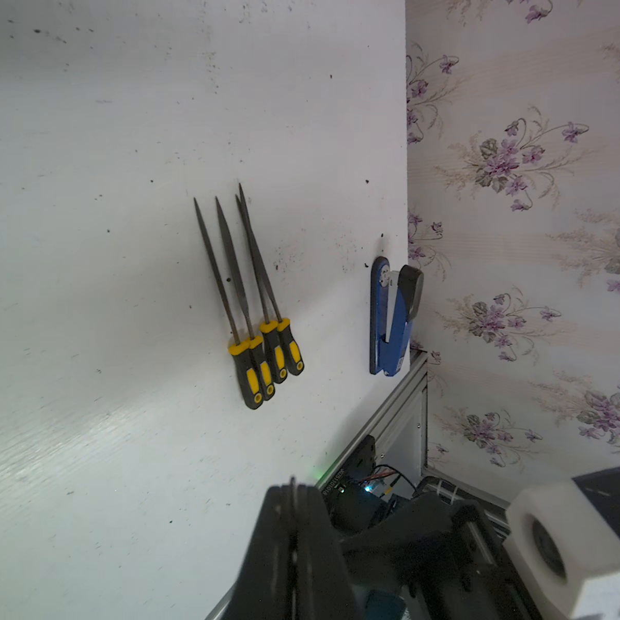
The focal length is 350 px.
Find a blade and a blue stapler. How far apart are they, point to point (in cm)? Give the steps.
Blade: pixel (196, 199), depth ≈ 25.5 cm
Blue stapler: pixel (395, 287), depth ≈ 46.3 cm
Offset across the image ≈ 21.1 cm
Depth offset = 46.3 - 25.5 = 20.8 cm
Straight-line distance = sqrt(offset across the image^2 + depth offset^2) = sqrt(21.1^2 + 20.8^2) = 29.6 cm
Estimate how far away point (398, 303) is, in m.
0.458
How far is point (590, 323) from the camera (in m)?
0.496
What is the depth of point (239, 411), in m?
0.322
